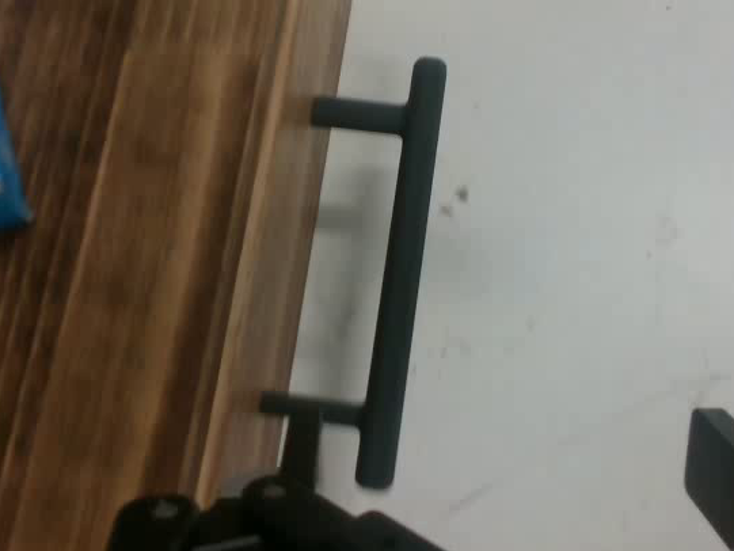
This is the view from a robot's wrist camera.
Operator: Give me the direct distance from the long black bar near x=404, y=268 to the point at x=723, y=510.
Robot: 7.2 inches
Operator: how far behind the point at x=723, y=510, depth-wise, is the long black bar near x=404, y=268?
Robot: 6.7 inches
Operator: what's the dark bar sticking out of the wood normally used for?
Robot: it's normally used for pulling a drawer or door.
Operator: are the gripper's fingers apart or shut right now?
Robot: the gripper is open, with its fingers apart.
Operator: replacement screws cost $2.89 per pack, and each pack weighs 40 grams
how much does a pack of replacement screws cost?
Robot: $2.89 per pack
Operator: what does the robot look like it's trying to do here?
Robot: grab the dark handle
